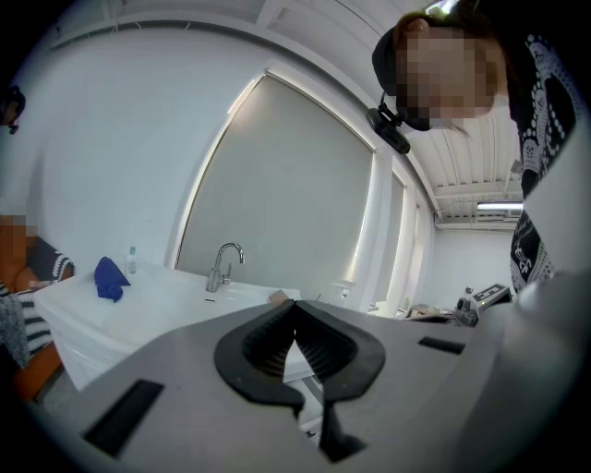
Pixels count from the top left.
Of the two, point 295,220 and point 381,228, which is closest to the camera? Point 295,220, it seems.
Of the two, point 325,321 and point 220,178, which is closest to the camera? Point 325,321, it seems.
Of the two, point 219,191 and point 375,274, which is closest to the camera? Point 219,191, it seems.
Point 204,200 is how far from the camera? Maybe 74.8 cm.
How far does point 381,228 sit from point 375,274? Close to 51.2 cm.
